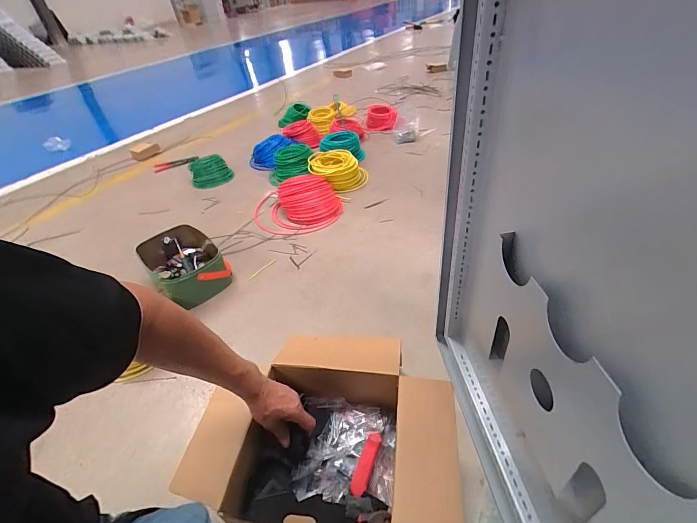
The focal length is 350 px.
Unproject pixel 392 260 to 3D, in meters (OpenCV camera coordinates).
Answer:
(0.157, -0.003, 1.244)

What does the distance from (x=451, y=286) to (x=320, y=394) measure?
373 millimetres

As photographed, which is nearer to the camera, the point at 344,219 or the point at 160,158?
the point at 344,219

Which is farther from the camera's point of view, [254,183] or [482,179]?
[254,183]

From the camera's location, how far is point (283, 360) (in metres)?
0.732

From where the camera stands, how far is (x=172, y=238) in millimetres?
1244

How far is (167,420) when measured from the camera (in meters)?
0.848

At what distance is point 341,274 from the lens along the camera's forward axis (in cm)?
118.3

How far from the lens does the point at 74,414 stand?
2.825ft

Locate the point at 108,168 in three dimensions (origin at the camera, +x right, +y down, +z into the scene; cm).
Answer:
(-137.8, -53.5, 199.8)

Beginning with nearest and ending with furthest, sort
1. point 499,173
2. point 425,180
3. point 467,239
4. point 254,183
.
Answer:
point 499,173 → point 467,239 → point 425,180 → point 254,183

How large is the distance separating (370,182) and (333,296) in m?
0.743

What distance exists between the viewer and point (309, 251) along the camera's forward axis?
50.78 inches

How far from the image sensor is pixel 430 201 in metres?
1.426

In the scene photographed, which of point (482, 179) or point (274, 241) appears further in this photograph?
point (274, 241)

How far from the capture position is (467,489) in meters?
0.682

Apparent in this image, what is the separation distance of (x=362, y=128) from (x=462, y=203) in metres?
1.710

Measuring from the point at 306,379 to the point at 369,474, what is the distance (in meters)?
0.211

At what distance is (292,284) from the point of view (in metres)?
1.180

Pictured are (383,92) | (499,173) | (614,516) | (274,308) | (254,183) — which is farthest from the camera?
(383,92)

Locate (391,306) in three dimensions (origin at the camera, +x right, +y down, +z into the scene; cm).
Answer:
(13.3, 13.7, 106.8)

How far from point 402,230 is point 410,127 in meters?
0.832

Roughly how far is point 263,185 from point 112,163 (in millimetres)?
1005
